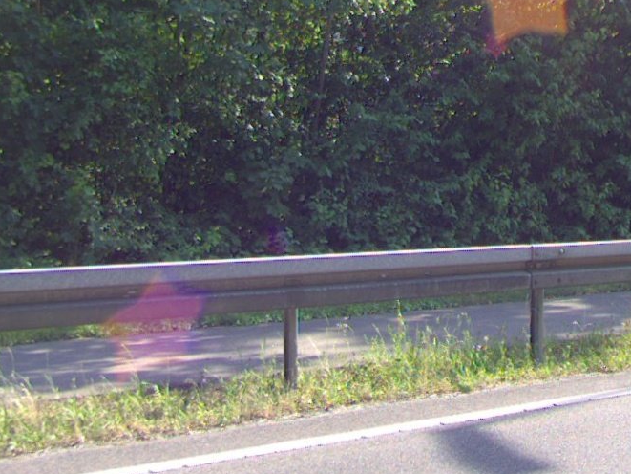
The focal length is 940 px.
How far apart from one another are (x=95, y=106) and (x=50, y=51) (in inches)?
32.8

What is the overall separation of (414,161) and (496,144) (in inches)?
44.9

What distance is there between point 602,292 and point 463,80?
312 cm

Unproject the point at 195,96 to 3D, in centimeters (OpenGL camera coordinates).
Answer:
(-119, 135, -940)

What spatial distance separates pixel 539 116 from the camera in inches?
440

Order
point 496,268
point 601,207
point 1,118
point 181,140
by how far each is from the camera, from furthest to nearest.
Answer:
point 601,207 → point 181,140 → point 1,118 → point 496,268

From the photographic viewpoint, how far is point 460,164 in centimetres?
1138

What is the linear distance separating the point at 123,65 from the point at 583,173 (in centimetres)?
627

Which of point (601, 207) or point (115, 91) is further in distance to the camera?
point (601, 207)

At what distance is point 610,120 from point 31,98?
6.69 metres

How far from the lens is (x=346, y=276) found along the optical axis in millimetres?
6042

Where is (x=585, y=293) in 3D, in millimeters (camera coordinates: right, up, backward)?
(2783, -562, -9585)

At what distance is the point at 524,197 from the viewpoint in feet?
37.6

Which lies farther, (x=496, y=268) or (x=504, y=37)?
(x=504, y=37)

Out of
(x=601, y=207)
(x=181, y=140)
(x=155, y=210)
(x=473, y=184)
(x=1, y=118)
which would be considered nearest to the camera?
(x=1, y=118)

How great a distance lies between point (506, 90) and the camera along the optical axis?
1085 cm

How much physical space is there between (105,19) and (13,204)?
181 centimetres

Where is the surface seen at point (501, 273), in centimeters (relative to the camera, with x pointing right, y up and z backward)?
(130, -25, -655)

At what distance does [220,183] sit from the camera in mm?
11054

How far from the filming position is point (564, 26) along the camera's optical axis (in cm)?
1138

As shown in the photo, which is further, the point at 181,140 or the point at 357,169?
the point at 357,169

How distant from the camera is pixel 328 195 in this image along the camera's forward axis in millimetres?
9714

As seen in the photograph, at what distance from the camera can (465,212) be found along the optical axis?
11305 mm
